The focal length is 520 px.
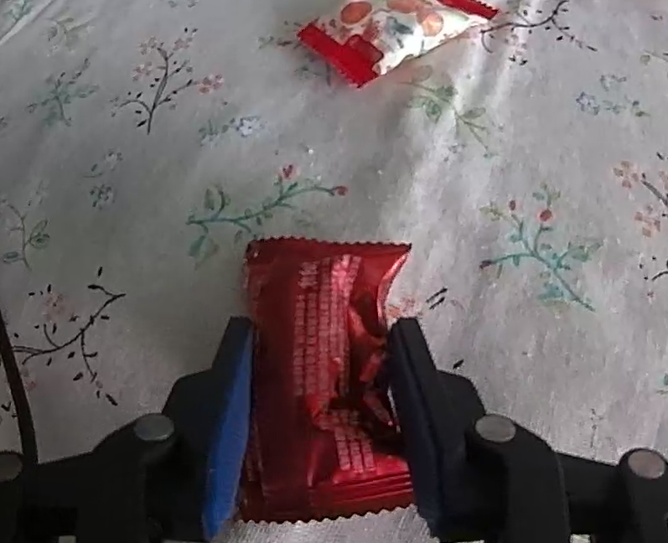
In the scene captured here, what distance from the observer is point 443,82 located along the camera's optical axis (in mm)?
169

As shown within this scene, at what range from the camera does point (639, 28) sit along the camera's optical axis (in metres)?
0.175

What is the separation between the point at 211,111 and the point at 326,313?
0.100 metres

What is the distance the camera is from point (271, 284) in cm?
12.3

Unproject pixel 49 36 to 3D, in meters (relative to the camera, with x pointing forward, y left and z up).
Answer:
(0.219, 0.151, 0.119)

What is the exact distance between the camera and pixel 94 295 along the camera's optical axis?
5.82 inches

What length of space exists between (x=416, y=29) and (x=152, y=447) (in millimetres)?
157

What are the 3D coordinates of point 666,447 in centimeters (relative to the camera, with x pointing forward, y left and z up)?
(11.1, -8.8, -5.0)

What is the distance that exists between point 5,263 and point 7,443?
66 millimetres

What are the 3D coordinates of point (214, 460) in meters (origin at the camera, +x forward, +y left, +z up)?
(0.077, 0.019, -0.031)

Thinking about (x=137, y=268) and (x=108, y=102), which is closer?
(x=137, y=268)

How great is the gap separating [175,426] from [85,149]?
0.458 ft

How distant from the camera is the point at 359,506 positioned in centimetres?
10.1

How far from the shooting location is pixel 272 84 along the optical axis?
0.592 feet

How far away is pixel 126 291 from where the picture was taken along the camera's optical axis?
14.8 cm

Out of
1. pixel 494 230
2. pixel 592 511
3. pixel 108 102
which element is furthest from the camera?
pixel 108 102

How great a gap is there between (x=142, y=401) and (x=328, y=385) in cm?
5.6

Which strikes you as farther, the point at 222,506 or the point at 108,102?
the point at 108,102

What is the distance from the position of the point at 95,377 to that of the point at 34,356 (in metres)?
0.025

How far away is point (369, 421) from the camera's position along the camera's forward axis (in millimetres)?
107

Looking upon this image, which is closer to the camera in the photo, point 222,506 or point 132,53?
point 222,506

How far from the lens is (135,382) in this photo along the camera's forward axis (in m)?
0.134

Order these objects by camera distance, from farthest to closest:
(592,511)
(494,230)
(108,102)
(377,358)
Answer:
(108,102) → (494,230) → (377,358) → (592,511)
